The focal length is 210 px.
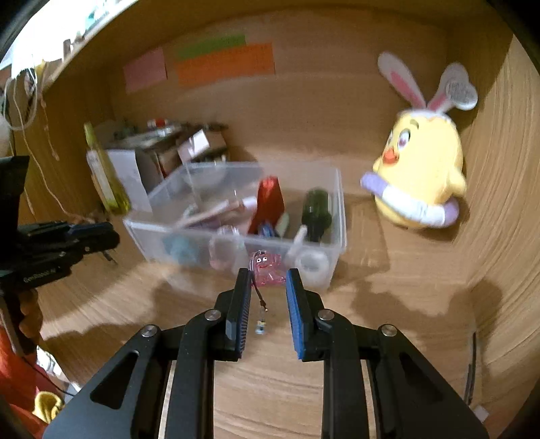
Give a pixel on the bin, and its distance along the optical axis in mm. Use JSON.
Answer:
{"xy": [341, 216], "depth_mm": 198}

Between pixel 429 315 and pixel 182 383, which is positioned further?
pixel 429 315

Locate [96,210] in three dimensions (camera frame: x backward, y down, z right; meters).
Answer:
(-0.415, -0.037, -0.449)

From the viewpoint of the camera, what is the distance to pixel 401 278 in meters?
0.211

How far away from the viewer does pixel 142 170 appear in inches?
12.96

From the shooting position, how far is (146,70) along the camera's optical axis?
32.8 centimetres

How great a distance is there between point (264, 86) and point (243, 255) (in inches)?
12.01

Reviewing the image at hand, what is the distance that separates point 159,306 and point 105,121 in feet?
1.737

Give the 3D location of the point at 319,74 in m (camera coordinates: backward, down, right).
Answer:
(-0.281, -0.255, 0.091)

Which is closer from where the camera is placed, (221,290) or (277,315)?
(277,315)

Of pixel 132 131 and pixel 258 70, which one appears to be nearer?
pixel 258 70

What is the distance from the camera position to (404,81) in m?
0.211

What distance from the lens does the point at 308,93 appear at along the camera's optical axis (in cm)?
31.0

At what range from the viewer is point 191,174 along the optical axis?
34.7 centimetres

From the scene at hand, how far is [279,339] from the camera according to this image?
180 mm

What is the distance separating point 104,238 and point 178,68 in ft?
1.250

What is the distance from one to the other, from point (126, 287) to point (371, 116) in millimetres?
478

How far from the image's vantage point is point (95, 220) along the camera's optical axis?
37.5 cm

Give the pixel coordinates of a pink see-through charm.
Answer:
(267, 268)
